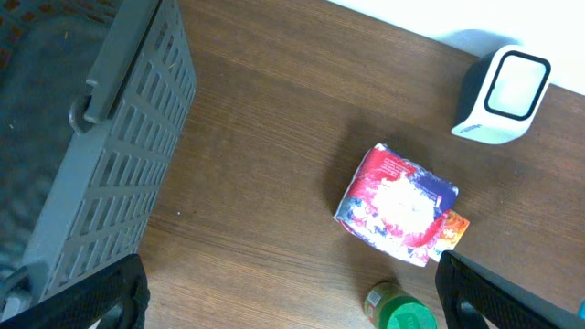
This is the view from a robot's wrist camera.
### Looking down the gripper's axis, how far ahead of the tips is the grey basket near (98, 71)?
A) 103 millimetres B) 155 millimetres
A) 103 millimetres

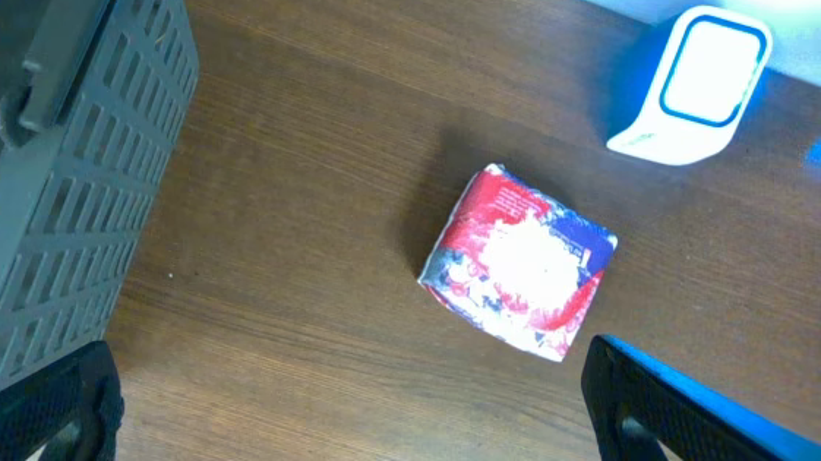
### Looking down the gripper's axis, how far ahead of the tips is the grey basket near (41, 49)?
A) 103 millimetres B) 195 millimetres
A) 103 millimetres

